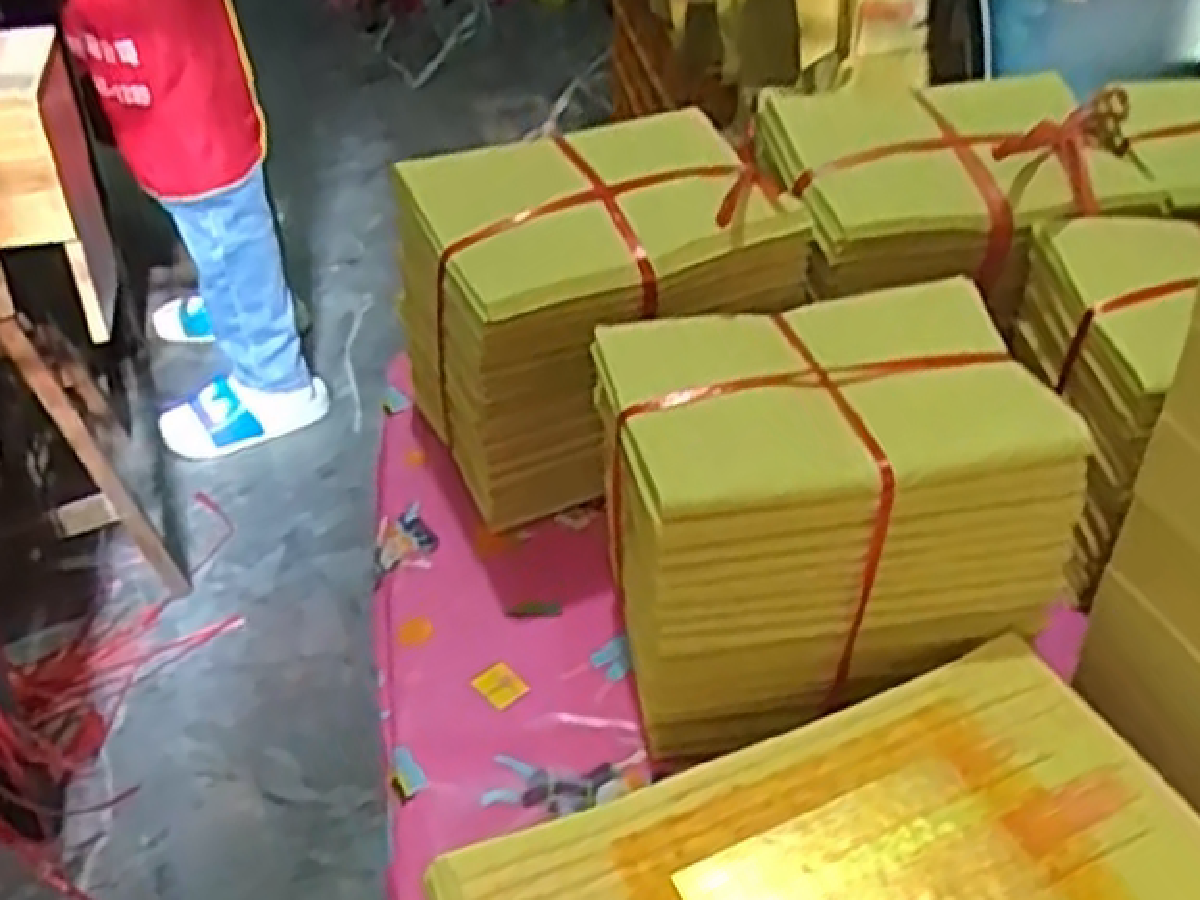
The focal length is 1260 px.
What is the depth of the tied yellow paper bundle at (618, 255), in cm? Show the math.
Endpoints: (580, 130), (580, 504)
Physical size: about 18.3 cm
Size in the image = 504 - 130 = 374 px
Depth = focal length * physical size / size in the image = 1260 * 18.3 / 374 = 61.7 cm
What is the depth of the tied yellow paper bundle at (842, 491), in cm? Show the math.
Endpoints: (606, 516), (1093, 447)
Physical size: about 20.4 cm
Size in the image = sqrt((1093 - 606)^2 + (516 - 447)^2) = 492 px
Depth = focal length * physical size / size in the image = 1260 * 20.4 / 492 = 52.2 cm
